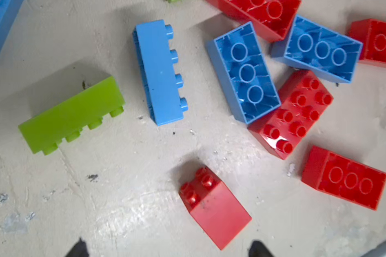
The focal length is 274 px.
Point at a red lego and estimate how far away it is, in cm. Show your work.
Pixel: (215, 212)
Edges: (196, 221), (231, 192)
Apparent size = √((231 - 196)² + (221 - 192)²) = 45 px
Physical size ≈ 3.2 cm
Distance = focal length × physical size / apparent size = 274 × 3.2 / 45 = 19.5 cm
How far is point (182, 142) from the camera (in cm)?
22.0
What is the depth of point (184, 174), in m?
0.222
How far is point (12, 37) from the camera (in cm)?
19.1
